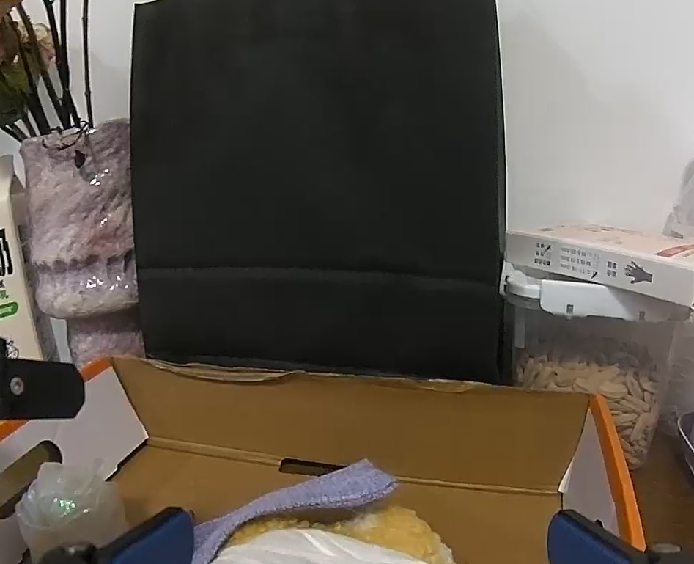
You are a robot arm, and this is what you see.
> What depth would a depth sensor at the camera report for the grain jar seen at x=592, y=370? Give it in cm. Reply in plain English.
That's 30.2 cm.
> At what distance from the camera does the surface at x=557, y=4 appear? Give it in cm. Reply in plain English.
Its depth is about 34.5 cm.
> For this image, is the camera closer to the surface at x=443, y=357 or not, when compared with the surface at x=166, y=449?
Yep
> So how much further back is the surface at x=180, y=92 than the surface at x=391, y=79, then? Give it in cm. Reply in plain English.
That's about 5.3 cm.
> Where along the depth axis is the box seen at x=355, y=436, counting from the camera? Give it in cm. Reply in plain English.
Looks like 31.5 cm.
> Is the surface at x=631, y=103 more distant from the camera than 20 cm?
Yep
